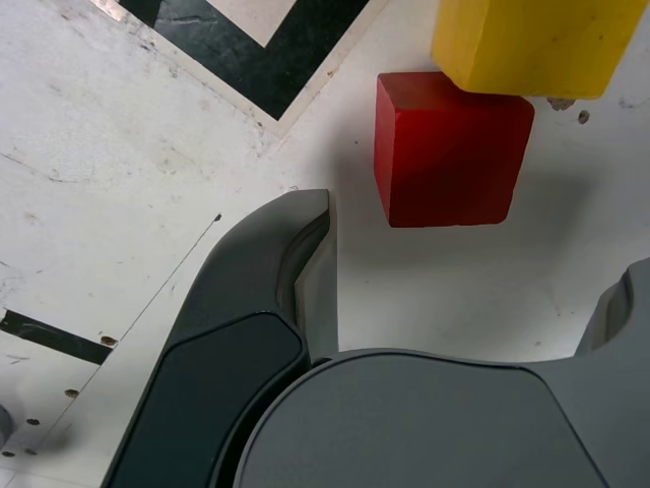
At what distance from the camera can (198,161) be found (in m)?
0.16

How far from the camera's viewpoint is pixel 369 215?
0.18 metres

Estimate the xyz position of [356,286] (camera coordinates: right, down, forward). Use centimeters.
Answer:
(1.8, 2.2, 20.6)

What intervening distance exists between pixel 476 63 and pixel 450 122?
0.02 m

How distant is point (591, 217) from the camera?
18.2 centimetres

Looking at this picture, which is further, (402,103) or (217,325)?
(402,103)

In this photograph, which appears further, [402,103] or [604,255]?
[604,255]

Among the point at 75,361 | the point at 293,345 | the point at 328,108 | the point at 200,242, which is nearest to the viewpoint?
the point at 293,345

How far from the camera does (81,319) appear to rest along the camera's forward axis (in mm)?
216

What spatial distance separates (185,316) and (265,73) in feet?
0.32

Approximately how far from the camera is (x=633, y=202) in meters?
0.18

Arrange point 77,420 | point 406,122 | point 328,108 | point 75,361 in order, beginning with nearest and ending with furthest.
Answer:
point 406,122
point 328,108
point 75,361
point 77,420

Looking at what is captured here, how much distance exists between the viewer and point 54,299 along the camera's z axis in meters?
0.21

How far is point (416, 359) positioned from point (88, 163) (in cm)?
15.5

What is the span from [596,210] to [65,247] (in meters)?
0.25

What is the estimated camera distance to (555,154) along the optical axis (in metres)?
0.16

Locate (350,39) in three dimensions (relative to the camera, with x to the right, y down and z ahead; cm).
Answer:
(1.0, -7.0, 13.5)

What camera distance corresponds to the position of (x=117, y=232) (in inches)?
7.13

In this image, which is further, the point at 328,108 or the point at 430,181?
the point at 328,108

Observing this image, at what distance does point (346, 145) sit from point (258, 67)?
4.4 cm

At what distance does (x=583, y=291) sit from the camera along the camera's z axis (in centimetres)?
21.3

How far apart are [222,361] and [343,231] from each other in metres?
0.12

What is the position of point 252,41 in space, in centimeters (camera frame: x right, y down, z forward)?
(-2.4, -6.9, 13.5)
